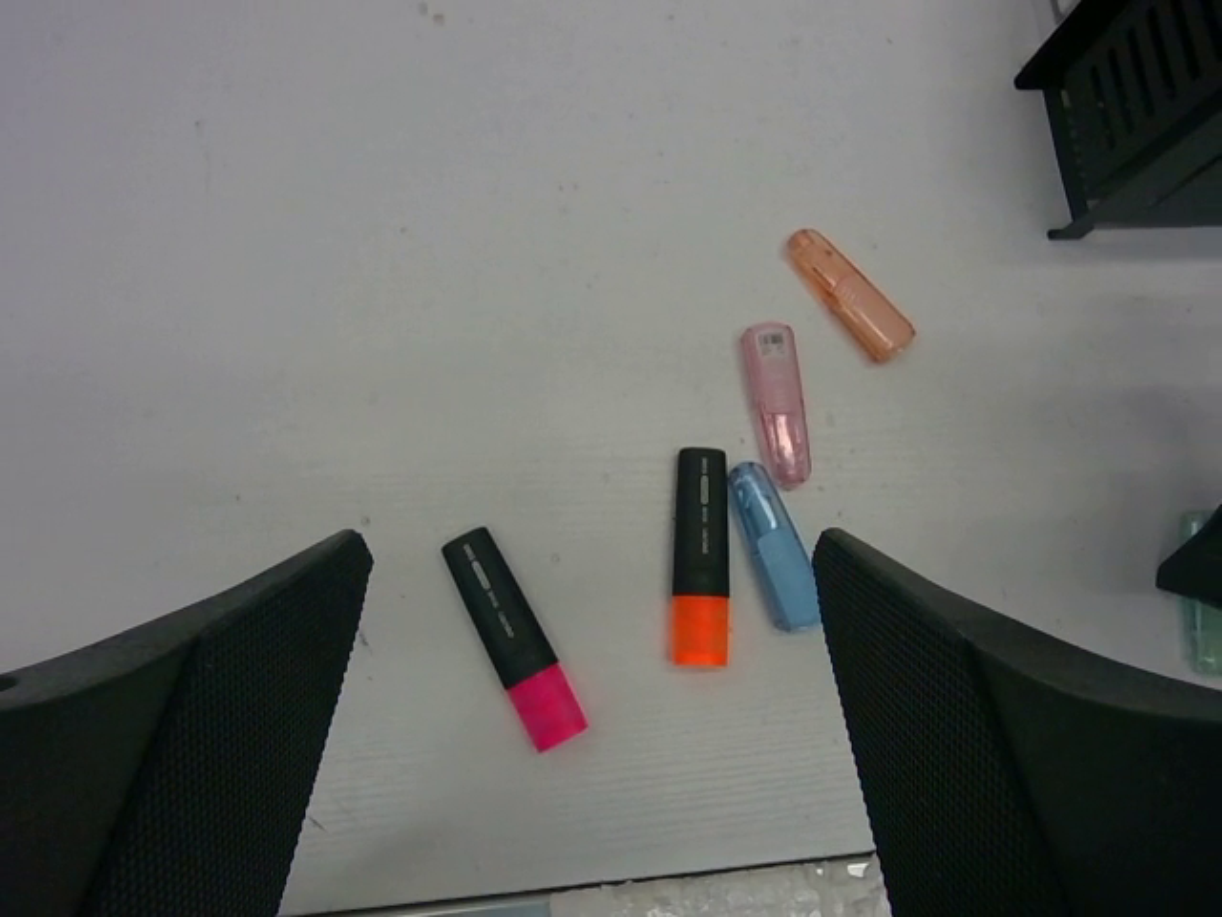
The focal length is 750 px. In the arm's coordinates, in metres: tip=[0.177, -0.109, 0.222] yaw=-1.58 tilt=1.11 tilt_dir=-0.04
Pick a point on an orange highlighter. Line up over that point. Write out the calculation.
Orange highlighter: pixel (701, 497)
Spot straight below the gripper: (569, 632)
Offset right in the picture ≈ 0.062 m
Offset up in the picture ≈ 0.064 m
Picture right, in the arm's axes = (cos(yaw), sin(yaw)) = (cos(-1.58), sin(-1.58)) = (-0.009, -1.000)
Picture up, in the arm's axes = (-sin(yaw), cos(yaw)) = (1.000, -0.009)
Move = offset right * picture right + offset up * picture up = 0.062 * (-0.009, -1.000) + 0.064 * (1.000, -0.009) = (0.063, -0.063) m
New position = tip + move = (0.177, -0.109) + (0.063, -0.063) = (0.240, -0.172) m
Length of the move = sqrt(0.063^2 + (-0.063)^2) = 0.089 m
Lined up already (within 0.02 m)? 0.089 >= 0.02, so no
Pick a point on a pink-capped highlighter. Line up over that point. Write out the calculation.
Pink-capped highlighter: pixel (770, 354)
Spot straight below the gripper: (569, 632)
Offset right in the picture ≈ 0.100 m
Offset up in the picture ≈ 0.137 m
Picture right, in the arm's axes = (cos(yaw), sin(yaw)) = (cos(-1.58), sin(-1.58)) = (-0.009, -1.000)
Picture up, in the arm's axes = (-sin(yaw), cos(yaw)) = (1.000, -0.009)
Move = offset right * picture right + offset up * picture up = 0.100 * (-0.009, -1.000) + 0.137 * (1.000, -0.009) = (0.136, -0.101) m
New position = tip + move = (0.177, -0.109) + (0.136, -0.101) = (0.313, -0.210) m
Length of the move = sqrt(0.136^2 + (-0.101)^2) = 0.169 m
Lined up already (within 0.02 m)? 0.169 >= 0.02, so no
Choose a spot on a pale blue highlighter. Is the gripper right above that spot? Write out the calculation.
Pale blue highlighter: pixel (778, 554)
Spot straight below the gripper: (569, 632)
Offset right in the picture ≈ 0.100 m
Offset up in the picture ≈ 0.036 m
Picture right, in the arm's axes = (cos(yaw), sin(yaw)) = (cos(-1.58), sin(-1.58)) = (-0.009, -1.000)
Picture up, in the arm's axes = (-sin(yaw), cos(yaw)) = (1.000, -0.009)
Move = offset right * picture right + offset up * picture up = 0.100 * (-0.009, -1.000) + 0.036 * (1.000, -0.009) = (0.035, -0.100) m
New position = tip + move = (0.177, -0.109) + (0.035, -0.100) = (0.212, -0.209) m
Length of the move = sqrt(0.035^2 + (-0.100)^2) = 0.106 m
Lined up (within 0.02 m)? 0.106 >= 0.02, so no
